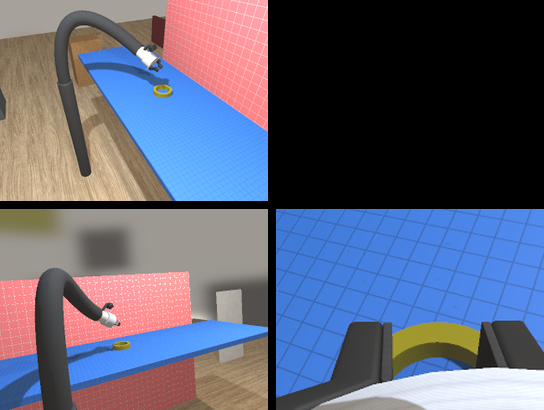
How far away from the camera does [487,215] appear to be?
312 mm

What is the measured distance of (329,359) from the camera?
268 mm

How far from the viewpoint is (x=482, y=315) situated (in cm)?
26.8

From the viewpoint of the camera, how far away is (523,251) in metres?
0.290

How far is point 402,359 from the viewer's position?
0.244 meters
